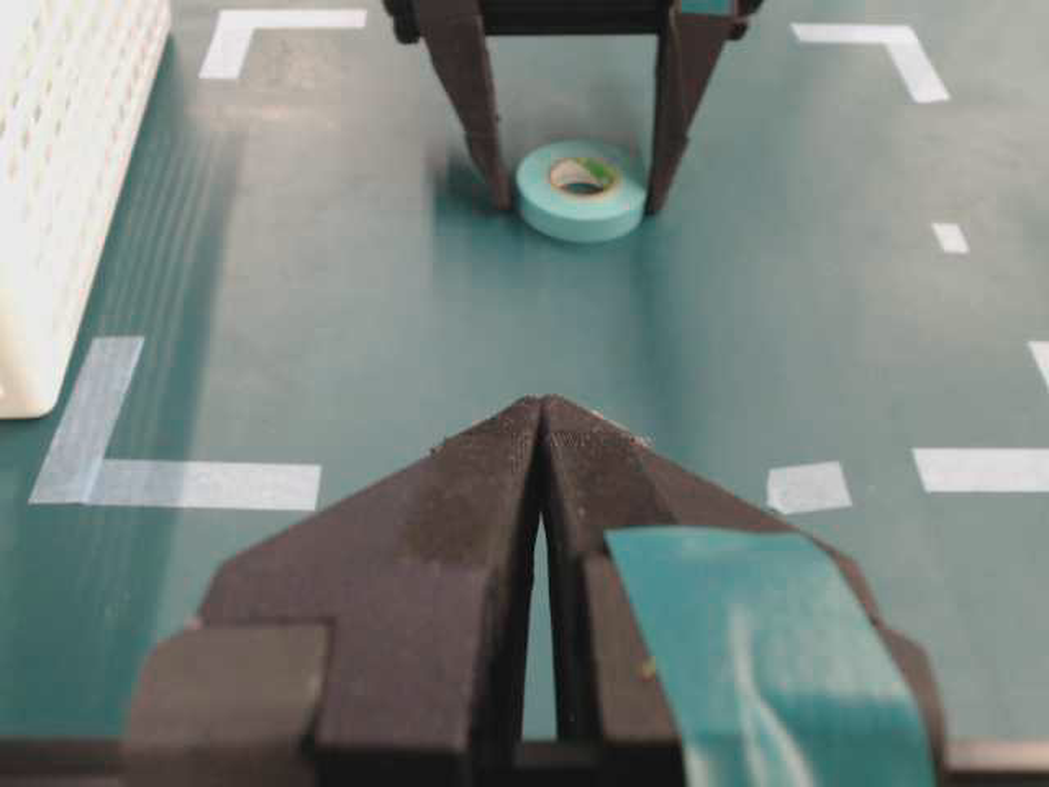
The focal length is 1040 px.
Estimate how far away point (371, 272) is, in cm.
38.8
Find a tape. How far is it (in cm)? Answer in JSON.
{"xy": [581, 189], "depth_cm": 42.8}
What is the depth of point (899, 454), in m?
0.340
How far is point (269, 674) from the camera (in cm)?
7.2
